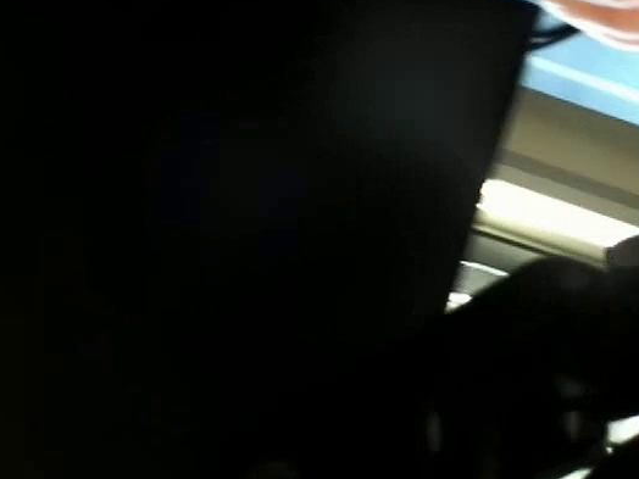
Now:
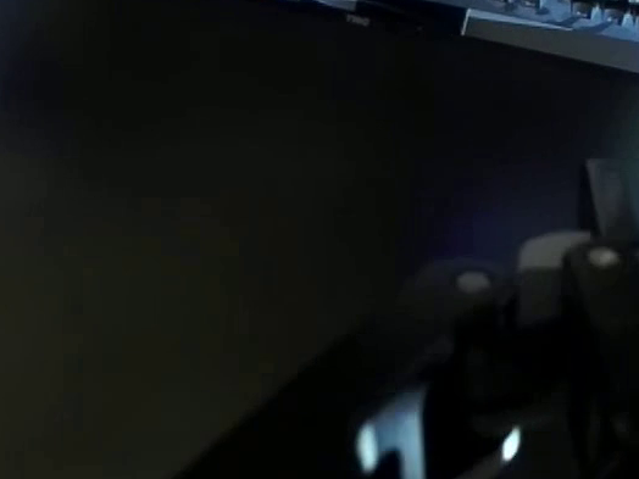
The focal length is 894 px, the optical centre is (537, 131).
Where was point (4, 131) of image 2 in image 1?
out of view
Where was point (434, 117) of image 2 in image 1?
out of view
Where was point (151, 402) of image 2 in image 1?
out of view
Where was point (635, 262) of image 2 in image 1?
on the gripper
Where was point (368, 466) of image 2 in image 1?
on the gripper
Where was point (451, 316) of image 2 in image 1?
on the gripper
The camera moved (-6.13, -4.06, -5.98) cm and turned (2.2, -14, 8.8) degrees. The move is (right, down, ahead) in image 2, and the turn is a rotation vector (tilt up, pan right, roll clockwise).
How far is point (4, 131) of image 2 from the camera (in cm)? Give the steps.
In image 1: out of view, so can't triangulate
Depth ≈ 45.4 cm
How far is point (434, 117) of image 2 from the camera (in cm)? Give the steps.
In image 1: out of view, so can't triangulate
Depth ≈ 45.6 cm
